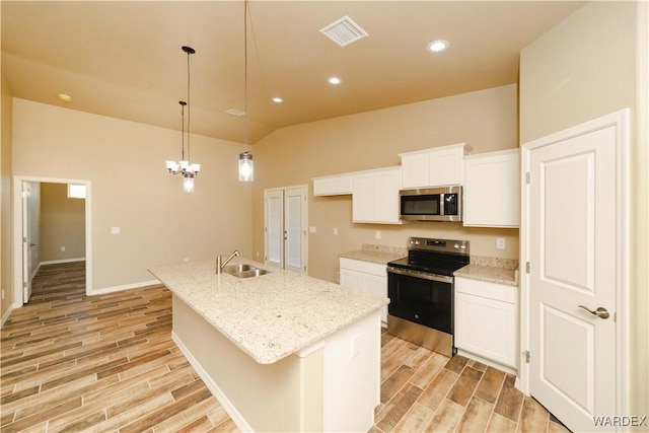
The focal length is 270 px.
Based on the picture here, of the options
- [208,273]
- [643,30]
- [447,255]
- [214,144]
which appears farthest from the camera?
[214,144]

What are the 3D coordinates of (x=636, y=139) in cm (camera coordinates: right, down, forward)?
(174, -43, 148)

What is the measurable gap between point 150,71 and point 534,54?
398 cm

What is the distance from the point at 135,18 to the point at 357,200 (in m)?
3.06

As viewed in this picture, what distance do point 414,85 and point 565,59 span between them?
57.4 inches

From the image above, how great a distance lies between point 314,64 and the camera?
2.83m

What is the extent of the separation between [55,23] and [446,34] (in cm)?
347

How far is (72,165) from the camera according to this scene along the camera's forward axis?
14.8 ft

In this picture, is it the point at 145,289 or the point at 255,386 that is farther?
the point at 145,289

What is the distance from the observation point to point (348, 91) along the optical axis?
11.4ft

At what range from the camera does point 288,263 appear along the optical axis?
5.79 metres

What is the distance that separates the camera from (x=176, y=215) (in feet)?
18.5

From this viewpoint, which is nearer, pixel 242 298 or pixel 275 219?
pixel 242 298

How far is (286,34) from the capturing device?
2.37 m

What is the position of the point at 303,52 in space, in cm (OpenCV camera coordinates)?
(-20, -162, 262)

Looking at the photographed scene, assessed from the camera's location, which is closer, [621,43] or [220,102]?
[621,43]

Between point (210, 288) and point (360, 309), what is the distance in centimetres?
128

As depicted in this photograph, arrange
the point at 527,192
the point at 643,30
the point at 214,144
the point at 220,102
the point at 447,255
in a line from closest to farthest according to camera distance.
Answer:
the point at 643,30
the point at 527,192
the point at 447,255
the point at 220,102
the point at 214,144

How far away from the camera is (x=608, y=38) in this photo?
1.66 meters

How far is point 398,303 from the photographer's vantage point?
3154mm

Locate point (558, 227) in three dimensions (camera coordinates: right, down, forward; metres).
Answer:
(1.72, 0.08, 1.95)

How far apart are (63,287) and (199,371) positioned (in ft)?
15.7

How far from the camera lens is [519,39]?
2.22m
